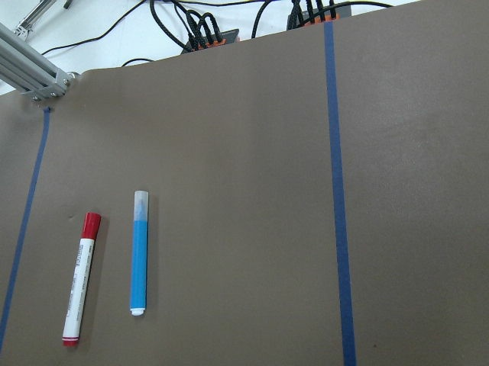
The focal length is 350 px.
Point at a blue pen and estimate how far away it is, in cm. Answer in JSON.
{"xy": [140, 234], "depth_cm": 38.5}
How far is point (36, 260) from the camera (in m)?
0.43
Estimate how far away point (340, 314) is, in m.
0.30
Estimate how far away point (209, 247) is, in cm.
36.6
